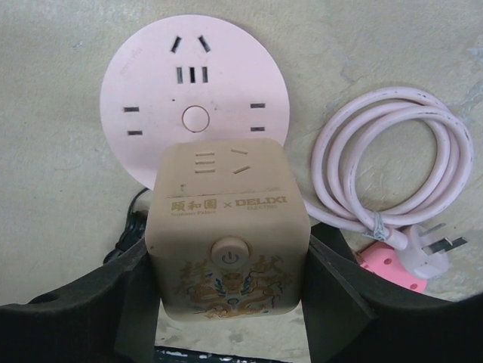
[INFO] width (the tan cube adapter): 6 centimetres.
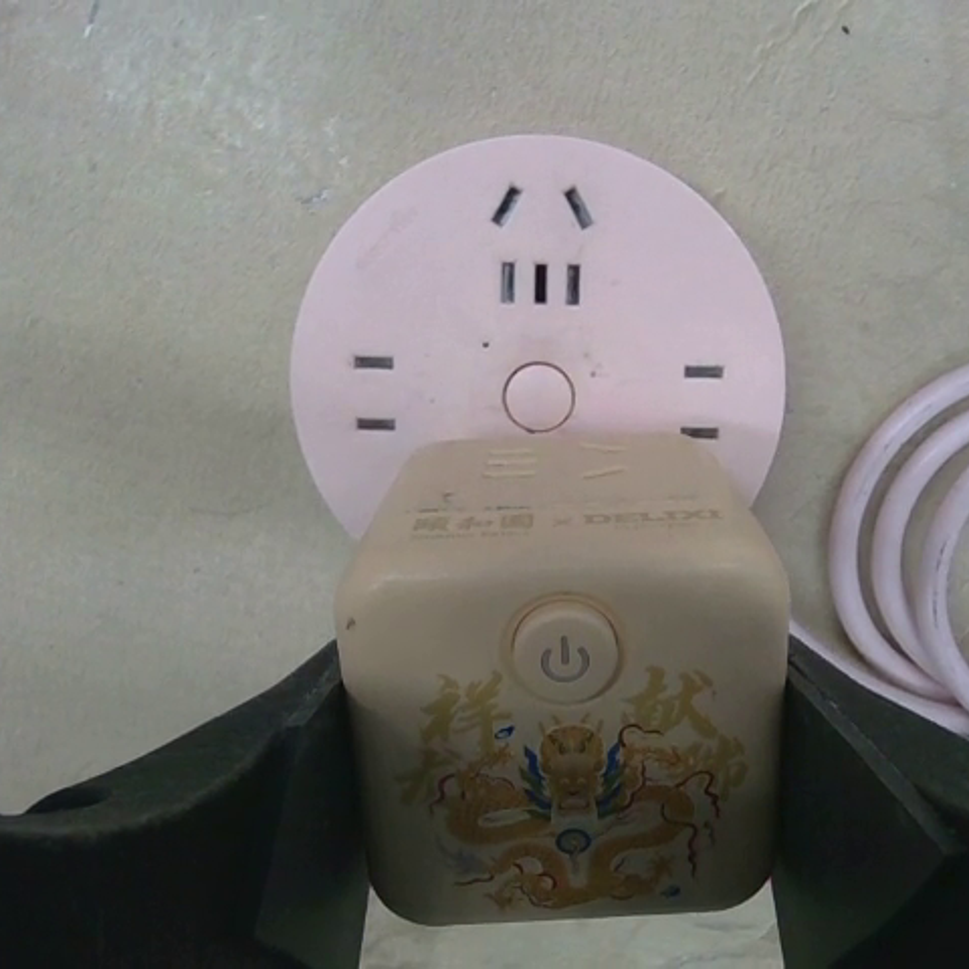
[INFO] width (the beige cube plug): 5 centimetres.
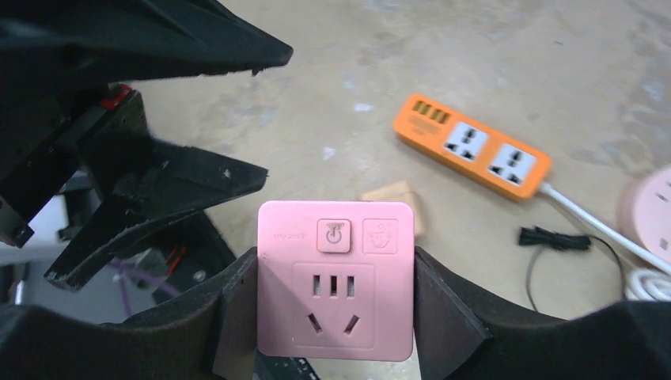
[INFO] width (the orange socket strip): 5 centimetres.
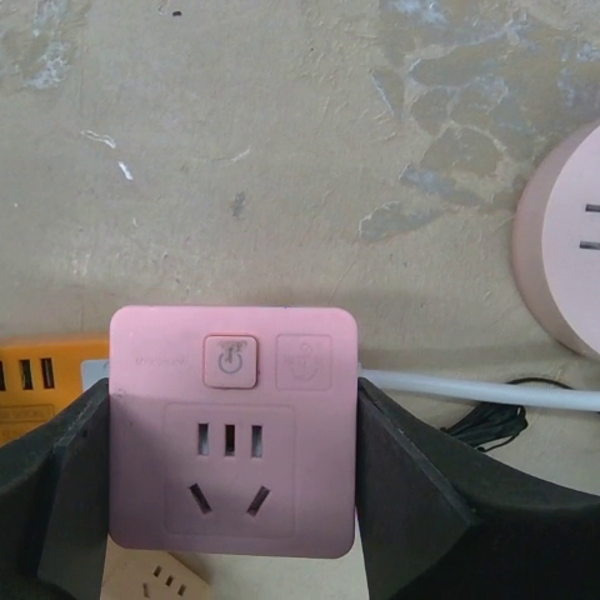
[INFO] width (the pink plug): 6 centimetres.
